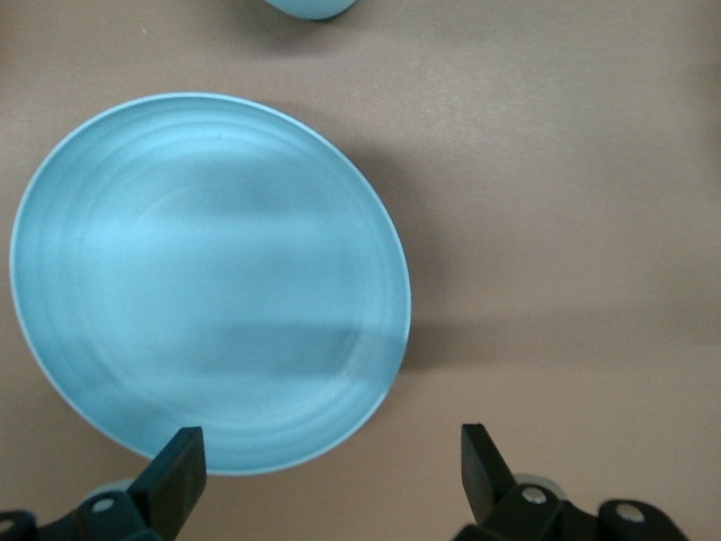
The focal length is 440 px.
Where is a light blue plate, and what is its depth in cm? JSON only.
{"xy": [208, 269], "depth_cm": 23.4}
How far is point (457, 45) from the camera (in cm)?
20.1
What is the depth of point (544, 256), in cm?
22.6
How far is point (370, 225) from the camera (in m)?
0.218
